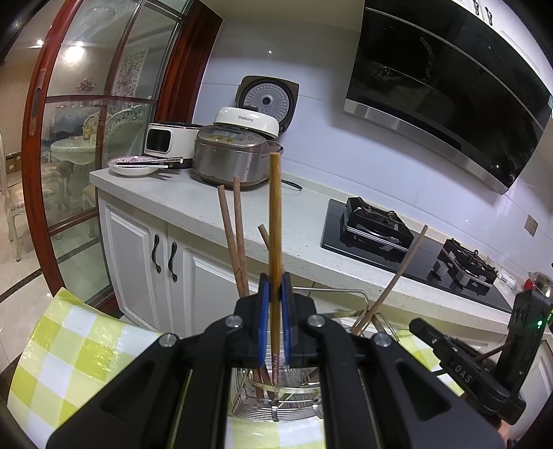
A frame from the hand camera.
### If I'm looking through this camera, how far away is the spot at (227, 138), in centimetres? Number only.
58.0

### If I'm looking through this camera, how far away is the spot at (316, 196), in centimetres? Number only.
85.3

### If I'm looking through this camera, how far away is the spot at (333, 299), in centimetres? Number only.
43.1

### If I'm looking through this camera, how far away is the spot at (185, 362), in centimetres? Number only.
6.0

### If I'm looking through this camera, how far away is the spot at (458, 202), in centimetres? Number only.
75.3

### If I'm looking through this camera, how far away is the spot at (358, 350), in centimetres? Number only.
6.6

